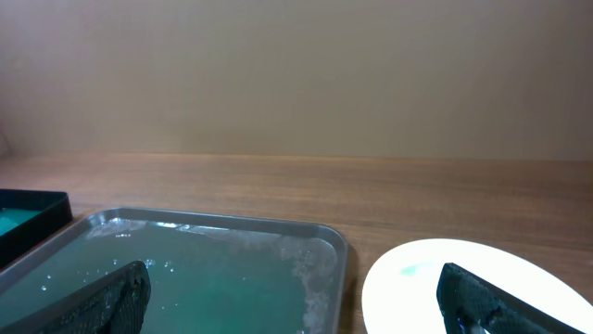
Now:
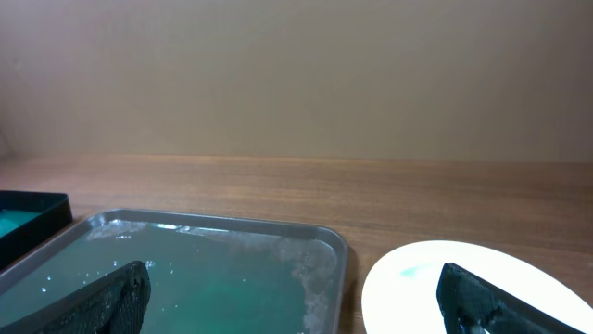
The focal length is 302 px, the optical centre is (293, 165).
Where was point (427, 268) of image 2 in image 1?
[427, 266]
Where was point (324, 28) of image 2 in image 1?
[324, 25]
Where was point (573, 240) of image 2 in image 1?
[573, 238]
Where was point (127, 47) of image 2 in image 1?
[126, 45]
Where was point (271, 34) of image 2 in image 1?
[270, 32]
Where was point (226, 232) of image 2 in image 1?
[226, 230]
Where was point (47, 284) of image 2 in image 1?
[47, 282]
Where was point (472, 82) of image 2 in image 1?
[472, 79]
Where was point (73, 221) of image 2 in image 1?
[73, 219]
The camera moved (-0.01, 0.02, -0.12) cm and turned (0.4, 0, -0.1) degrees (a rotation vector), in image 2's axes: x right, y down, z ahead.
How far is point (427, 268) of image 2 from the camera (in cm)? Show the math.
In image 1: (427, 266)
Lens distortion: small
Corrected for the turn = (427, 266) rotated by (-0.4, 0, 0.1) degrees = (427, 269)
Shift in y = 269 - 268 = 1 px, too small to triangulate
Depth by eye ≈ 32.2 cm
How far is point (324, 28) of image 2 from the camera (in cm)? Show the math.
In image 1: (324, 25)
Lens distortion: small
Corrected for the turn = (324, 25) rotated by (-0.4, 0, 0.1) degrees = (324, 28)
Shift in x = 324 - 324 = 0 px, too small to triangulate
Depth by eye ≈ 53.2 cm
